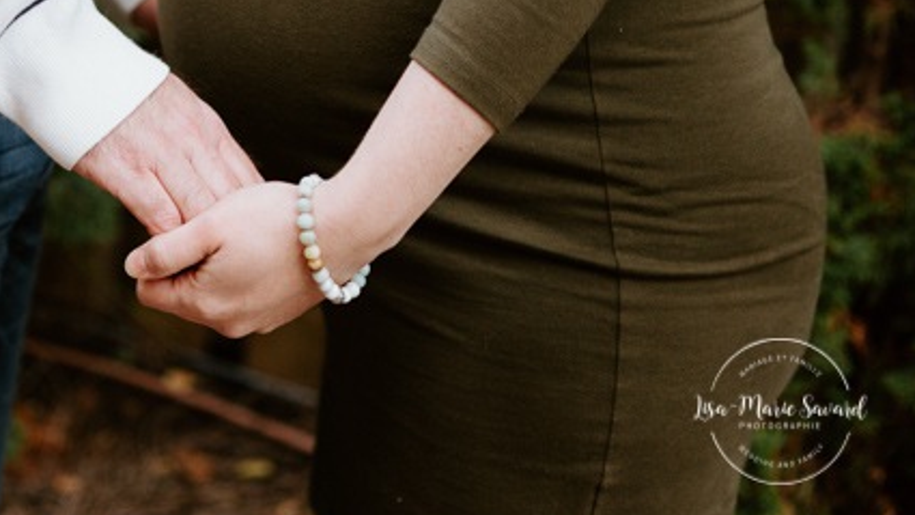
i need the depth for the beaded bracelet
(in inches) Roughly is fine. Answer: 43 inches
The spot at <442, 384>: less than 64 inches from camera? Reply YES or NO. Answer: YES
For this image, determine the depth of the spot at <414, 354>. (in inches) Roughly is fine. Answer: 48 inches
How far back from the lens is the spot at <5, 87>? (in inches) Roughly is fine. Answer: 43 inches
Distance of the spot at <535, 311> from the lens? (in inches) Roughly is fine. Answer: 47 inches
